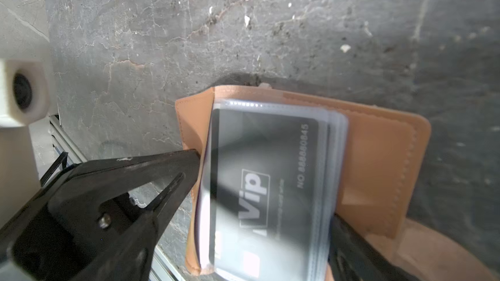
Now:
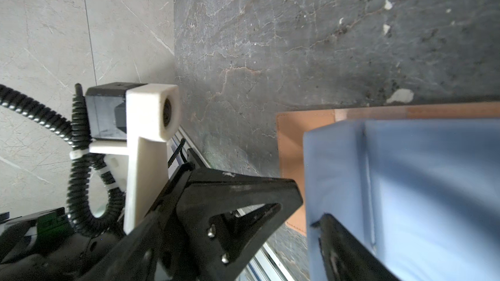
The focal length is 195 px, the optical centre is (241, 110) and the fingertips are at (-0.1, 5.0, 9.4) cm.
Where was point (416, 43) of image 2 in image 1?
[270, 36]
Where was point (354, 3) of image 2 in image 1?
out of view
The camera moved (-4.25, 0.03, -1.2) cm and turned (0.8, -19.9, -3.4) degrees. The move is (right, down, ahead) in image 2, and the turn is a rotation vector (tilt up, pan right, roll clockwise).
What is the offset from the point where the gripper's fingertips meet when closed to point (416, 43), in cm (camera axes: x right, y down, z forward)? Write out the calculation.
In image 1: (270, 36)
Lens distortion: small
Without the rotation = (270, 36) rotated by (-0.8, 19.9, 3.4) degrees = (351, 34)
Shift in x = 351 - 416 = -65 px
Pixels from centre = 351 - 241 = 110 px
Depth = (focal length · move right - pixels from centre · move ahead) / shift = (195 · (-4.25) - 110 · (-1.2)) / (-65) = (-828.75 - (-132)) / (-65) = -696.75 / (-65) = 10.7 cm
Right of the camera ≈ 9.7 cm
Down from the camera ≈ -3.4 cm
From the fingertips = (right, down, depth) - fingertips = (9.7, -3.4, 10.7) - (-0.1, 5.0, 9.4) = (9.8, -8.4, 1.3) cm
If I closed now, would that point be between the fingertips? no
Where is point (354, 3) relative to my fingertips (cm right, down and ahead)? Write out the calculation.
In image 1: out of view, so can't triangulate
Depth ≈ 12.9 cm
Right of the camera ≈ 7.5 cm
Down from the camera ≈ -6.7 cm
From the fingertips = (right, down, depth) - fingertips = (7.5, -6.7, 12.9) - (-0.1, 5.0, 9.4) = (7.6, -11.7, 3.5) cm
If I closed now, would that point be between the fingertips? no
